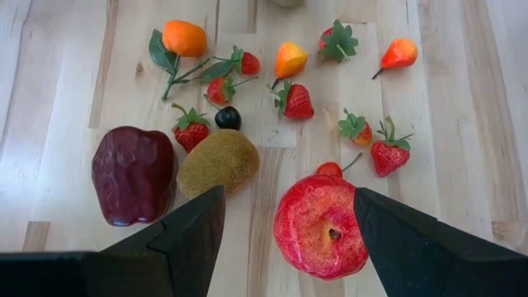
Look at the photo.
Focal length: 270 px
Panning which way, left or right, would carry the dark maroon apple at pixel (x=133, y=174) out of view before it ever reaches the centre?
=> right
From the camera's view, does the dark maroon apple at pixel (x=133, y=174) add to the count of things on the gripper's right side?
=> no
Which way would a fan aimed from the magenta-red apple at pixel (x=319, y=224) at the brown kiwi push the air, right or left as seen by the camera?
=> left
Suppose a check flags an error unless the dark cherry at pixel (x=228, y=117) sits right of the gripper from the camera's view. Would the check pass?
=> no
Scanning the image from left to right, would you reach the dark cherry at pixel (x=228, y=117) before or after the gripper?
=> before
